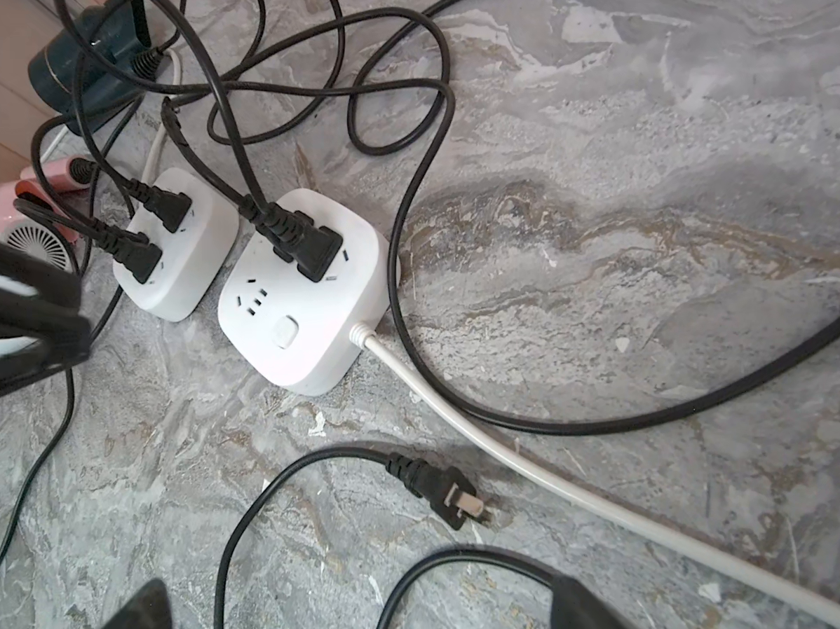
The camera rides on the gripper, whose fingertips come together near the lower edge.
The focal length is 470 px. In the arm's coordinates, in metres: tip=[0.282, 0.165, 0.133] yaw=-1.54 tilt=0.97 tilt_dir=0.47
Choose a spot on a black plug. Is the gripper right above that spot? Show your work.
Black plug: at (444, 486)
Where the gripper would land: (523, 574)
Error right in the image: about -0.022 m
Error up in the image: about 0.032 m
Image right, in the arm's axes = (cos(yaw), sin(yaw)) = (cos(-1.54), sin(-1.54)) = (0.031, -1.000)
Image up, in the arm's axes = (-sin(yaw), cos(yaw)) = (1.000, 0.031)
Move = error right * image right + error up * image up = -0.022 * (0.031, -1.000) + 0.032 * (1.000, 0.031) = (0.031, 0.023) m
New position = tip + move = (0.282, 0.165) + (0.031, 0.023) = (0.313, 0.188) m
Length of the move = sqrt(0.031^2 + 0.023^2) = 0.039 m
Lined up (within 0.02 m)? 0.039 >= 0.02, so no
